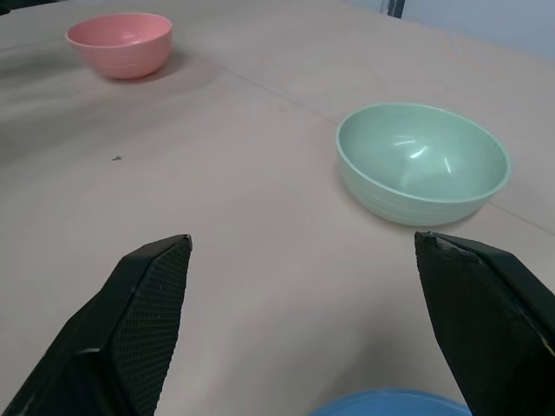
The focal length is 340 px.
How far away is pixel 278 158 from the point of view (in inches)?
12.48

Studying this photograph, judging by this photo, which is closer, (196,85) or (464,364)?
(464,364)

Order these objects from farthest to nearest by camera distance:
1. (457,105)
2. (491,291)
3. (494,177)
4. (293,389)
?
1. (457,105)
2. (494,177)
3. (293,389)
4. (491,291)

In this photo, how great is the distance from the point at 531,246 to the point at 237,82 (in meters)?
0.344

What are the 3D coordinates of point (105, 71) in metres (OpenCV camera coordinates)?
(-0.198, -0.161, 0.401)

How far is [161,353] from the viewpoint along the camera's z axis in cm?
7.6

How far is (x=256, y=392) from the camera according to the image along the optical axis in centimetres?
17.5

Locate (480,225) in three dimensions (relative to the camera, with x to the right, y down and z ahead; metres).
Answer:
(0.157, 0.014, 0.256)

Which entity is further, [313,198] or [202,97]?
[202,97]

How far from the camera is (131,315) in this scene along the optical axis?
0.204 feet

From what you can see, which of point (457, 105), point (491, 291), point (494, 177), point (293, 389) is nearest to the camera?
point (491, 291)

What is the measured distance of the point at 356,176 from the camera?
0.234m

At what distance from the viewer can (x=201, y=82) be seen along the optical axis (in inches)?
16.54

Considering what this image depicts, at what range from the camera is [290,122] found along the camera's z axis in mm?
361

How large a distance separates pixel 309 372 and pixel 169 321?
128 mm

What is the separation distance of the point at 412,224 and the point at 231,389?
0.160 metres

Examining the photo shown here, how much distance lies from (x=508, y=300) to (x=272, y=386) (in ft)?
0.474

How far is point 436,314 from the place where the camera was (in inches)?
3.44

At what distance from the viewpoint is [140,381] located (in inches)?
2.56

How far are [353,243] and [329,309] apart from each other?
0.186 feet

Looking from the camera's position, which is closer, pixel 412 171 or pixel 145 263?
pixel 145 263

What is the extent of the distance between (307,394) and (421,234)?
120 millimetres

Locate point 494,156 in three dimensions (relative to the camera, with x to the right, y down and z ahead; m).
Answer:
(0.166, -0.038, 0.253)
